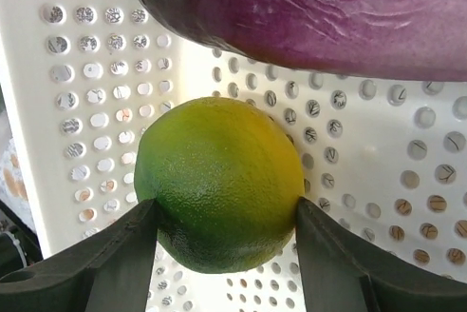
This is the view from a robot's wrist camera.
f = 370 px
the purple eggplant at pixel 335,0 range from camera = 9.6 cm.
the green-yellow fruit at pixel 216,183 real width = 5.8 cm.
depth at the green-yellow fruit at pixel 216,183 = 12.7 cm.
